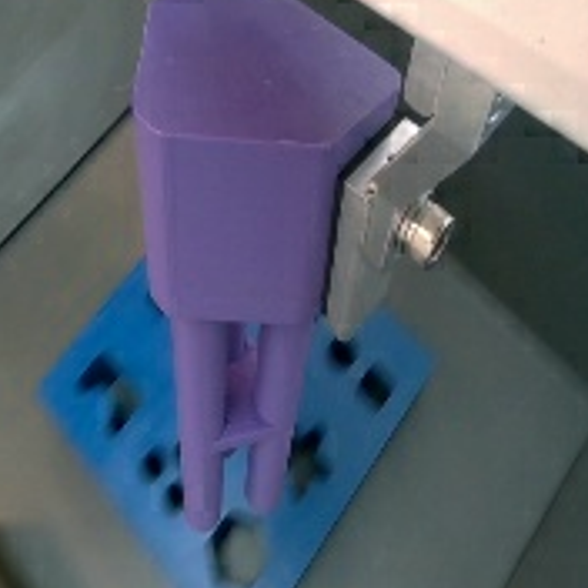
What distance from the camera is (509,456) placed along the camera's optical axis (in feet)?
1.451

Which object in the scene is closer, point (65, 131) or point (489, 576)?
point (489, 576)

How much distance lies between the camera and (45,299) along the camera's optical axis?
486 millimetres

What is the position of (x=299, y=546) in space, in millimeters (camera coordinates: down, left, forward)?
(136, -3, 370)

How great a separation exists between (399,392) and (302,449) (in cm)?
8.4

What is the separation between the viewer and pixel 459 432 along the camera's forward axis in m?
0.448

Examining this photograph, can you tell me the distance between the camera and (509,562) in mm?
415

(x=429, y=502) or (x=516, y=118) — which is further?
(x=429, y=502)

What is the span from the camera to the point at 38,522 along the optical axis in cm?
41.9

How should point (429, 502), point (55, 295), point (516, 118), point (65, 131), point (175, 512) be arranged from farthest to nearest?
1. point (65, 131)
2. point (55, 295)
3. point (429, 502)
4. point (516, 118)
5. point (175, 512)

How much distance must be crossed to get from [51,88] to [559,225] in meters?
0.470

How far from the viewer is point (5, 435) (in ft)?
1.451

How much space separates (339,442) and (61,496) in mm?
240

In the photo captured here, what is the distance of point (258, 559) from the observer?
0.406 m

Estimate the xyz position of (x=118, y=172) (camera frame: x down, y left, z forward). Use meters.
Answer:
(-0.095, 0.183, 0.533)

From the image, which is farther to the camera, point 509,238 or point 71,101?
point 71,101

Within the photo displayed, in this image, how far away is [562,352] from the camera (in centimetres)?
46.0

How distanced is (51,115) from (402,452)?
0.417 metres

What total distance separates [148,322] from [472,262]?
290 mm

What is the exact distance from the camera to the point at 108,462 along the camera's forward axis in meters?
0.387

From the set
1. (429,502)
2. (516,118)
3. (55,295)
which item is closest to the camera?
(516,118)

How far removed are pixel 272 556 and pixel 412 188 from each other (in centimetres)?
30.7

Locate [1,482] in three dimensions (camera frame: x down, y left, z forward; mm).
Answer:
(124, 256, 429)
